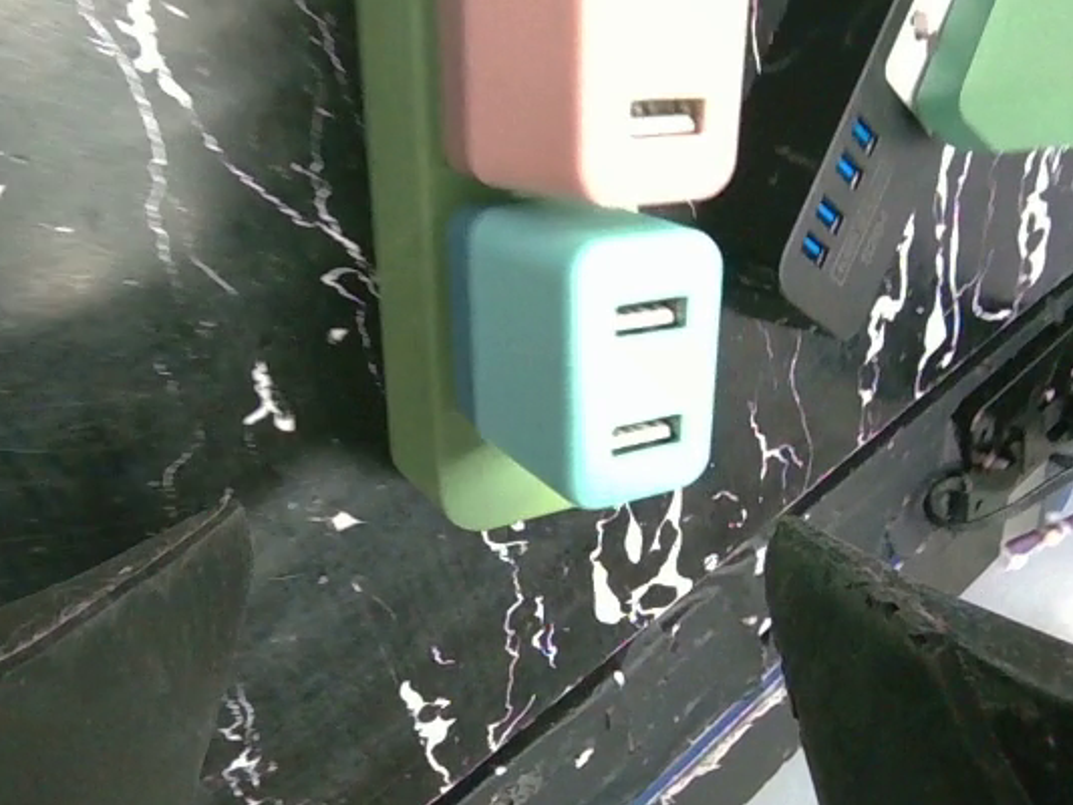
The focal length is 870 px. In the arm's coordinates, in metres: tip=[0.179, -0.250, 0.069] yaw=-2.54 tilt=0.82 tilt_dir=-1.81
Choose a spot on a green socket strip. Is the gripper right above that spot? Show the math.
Green socket strip: pixel (455, 465)
Where the gripper would land: (346, 433)
Offset right in the image ≈ 0.008 m
Offset up in the image ≈ 0.001 m
Image right, in the arm's axes = (cos(yaw), sin(yaw)) = (cos(-2.54), sin(-2.54)) = (-0.824, -0.566)
Image up, in the arm's axes = (-sin(yaw), cos(yaw)) = (0.566, -0.824)
Move = offset right × image right + offset up × image up = 0.008 × (-0.824, -0.566) + 0.001 × (0.566, -0.824) = (-0.006, -0.005) m
New position = tip + move = (0.179, -0.250) + (-0.006, -0.005) = (0.173, -0.255) m
Length of the move = √((-0.006)² + (-0.005)²) = 0.008 m
Lined up (within 0.02 m)? 0.008 < 0.02, so yes
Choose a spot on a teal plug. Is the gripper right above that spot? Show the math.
Teal plug: pixel (584, 282)
Where the gripper would land: (346, 433)
Offset right in the image ≈ -0.001 m
Offset up in the image ≈ 0.046 m
Image right, in the arm's axes = (cos(yaw), sin(yaw)) = (cos(-2.54), sin(-2.54)) = (-0.824, -0.566)
Image up, in the arm's axes = (-sin(yaw), cos(yaw)) = (0.566, -0.824)
Move = offset right × image right + offset up × image up = -0.001 × (-0.824, -0.566) + 0.046 × (0.566, -0.824) = (0.027, -0.037) m
New position = tip + move = (0.179, -0.250) + (0.027, -0.037) = (0.206, -0.287) m
Length of the move = √(0.027² + (-0.037)²) = 0.046 m
Lined up (within 0.02 m)? 0.046 ≥ 0.02, so no
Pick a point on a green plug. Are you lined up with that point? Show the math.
Green plug: pixel (1059, 37)
Where the gripper would land: (346, 433)
Offset right in the image ≈ 0.151 m
Offset up in the image ≈ 0.082 m
Image right, in the arm's axes = (cos(yaw), sin(yaw)) = (cos(-2.54), sin(-2.54)) = (-0.824, -0.566)
Image up, in the arm's axes = (-sin(yaw), cos(yaw)) = (0.566, -0.824)
Move = offset right × image right + offset up × image up = 0.151 × (-0.824, -0.566) + 0.082 × (0.566, -0.824) = (-0.078, -0.153) m
New position = tip + move = (0.179, -0.250) + (-0.078, -0.153) = (0.101, -0.403) m
Length of the move = √((-0.078)² + (-0.153)²) = 0.172 m
Lined up (within 0.02 m)? 0.172 ≥ 0.02, so no
